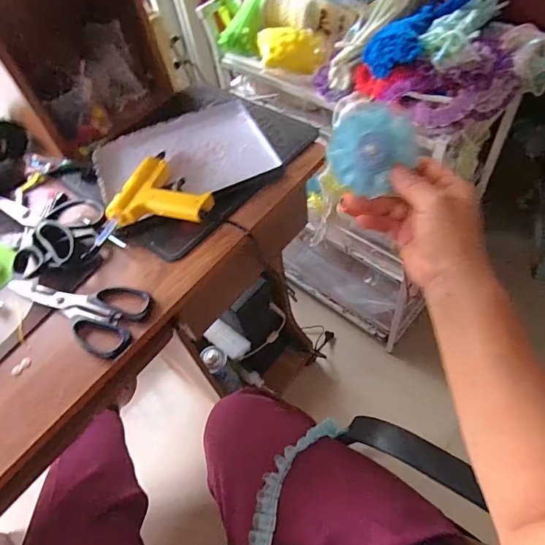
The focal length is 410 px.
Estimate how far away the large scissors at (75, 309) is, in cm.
47.2
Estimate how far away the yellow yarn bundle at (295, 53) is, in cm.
69.8
